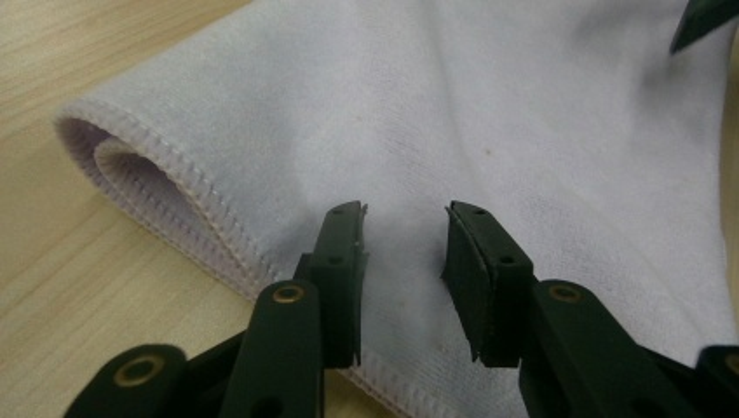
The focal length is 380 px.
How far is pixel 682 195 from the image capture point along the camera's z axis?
171mm

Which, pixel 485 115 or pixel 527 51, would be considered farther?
pixel 527 51

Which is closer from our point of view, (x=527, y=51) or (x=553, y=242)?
(x=553, y=242)

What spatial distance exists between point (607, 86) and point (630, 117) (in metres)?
0.02

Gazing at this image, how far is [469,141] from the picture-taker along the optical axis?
14.7cm

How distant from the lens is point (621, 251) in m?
0.14

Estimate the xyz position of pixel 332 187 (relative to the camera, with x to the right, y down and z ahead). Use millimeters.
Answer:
(-10, -6, 106)

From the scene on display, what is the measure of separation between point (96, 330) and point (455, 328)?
0.09 metres

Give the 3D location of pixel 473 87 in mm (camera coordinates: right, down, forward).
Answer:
(45, -52, 162)

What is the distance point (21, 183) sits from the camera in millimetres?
102

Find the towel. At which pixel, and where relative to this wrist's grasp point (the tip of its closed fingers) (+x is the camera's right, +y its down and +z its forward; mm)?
(454, 131), offset (22, -35, 29)

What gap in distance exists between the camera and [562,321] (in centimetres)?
6.1

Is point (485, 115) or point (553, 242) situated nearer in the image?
point (553, 242)

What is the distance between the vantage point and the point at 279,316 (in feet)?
0.20

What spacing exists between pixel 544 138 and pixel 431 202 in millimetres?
80

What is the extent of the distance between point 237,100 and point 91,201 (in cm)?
4.9

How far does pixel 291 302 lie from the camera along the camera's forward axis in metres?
0.07

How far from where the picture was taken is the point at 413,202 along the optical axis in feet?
0.38
